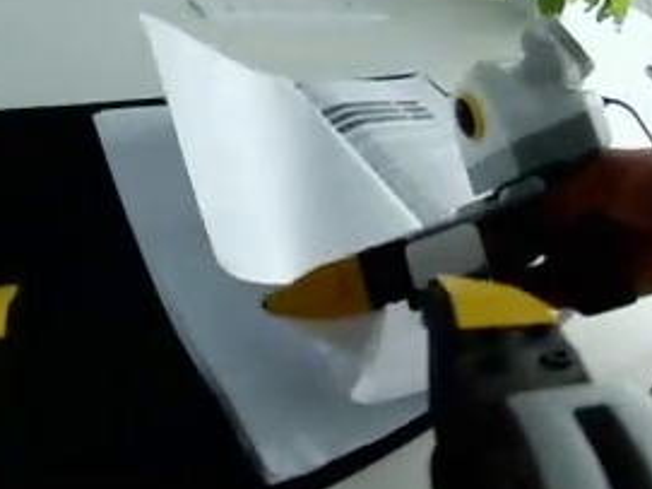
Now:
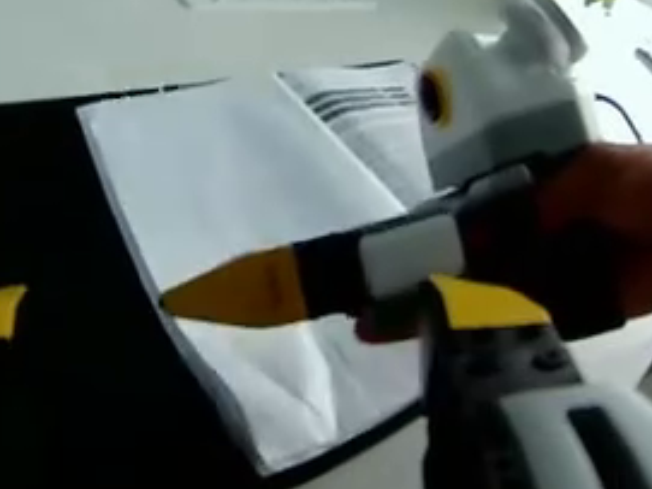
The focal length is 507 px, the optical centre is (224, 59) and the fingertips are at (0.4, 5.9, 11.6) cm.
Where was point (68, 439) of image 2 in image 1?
[75, 444]
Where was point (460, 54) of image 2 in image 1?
[489, 81]
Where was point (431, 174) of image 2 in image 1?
[471, 183]
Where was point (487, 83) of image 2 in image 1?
[513, 104]
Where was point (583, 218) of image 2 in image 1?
[593, 215]
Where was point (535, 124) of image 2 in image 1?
[554, 135]
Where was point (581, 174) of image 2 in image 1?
[592, 176]
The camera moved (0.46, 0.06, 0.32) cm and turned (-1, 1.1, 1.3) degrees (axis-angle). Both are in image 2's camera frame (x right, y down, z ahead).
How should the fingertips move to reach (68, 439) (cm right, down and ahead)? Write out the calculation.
In image 1: (75, 444)
Lens distortion: too large to triangulate
Depth ≈ 16.9 cm
Right of the camera ≈ -6.9 cm
Down from the camera ≈ 16.7 cm
From the fingertips = (right, down, depth) - fingertips = (-6.9, 16.7, 16.9) - (0.4, 5.9, 11.6) = (-7.3, 10.8, 5.3) cm
Is that point where the fingertips would close? no
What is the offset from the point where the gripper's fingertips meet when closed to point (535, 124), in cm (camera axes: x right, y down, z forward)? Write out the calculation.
In image 1: (554, 135)
Lens distortion: too large to triangulate
Depth ≈ 16.4 cm
Right of the camera ≈ 11.7 cm
Down from the camera ≈ 2.4 cm
From the fingertips = (right, down, depth) - fingertips = (11.7, 2.4, 16.4) - (0.4, 5.9, 11.6) = (11.3, -3.5, 4.8) cm
Is that point where the fingertips would close? no
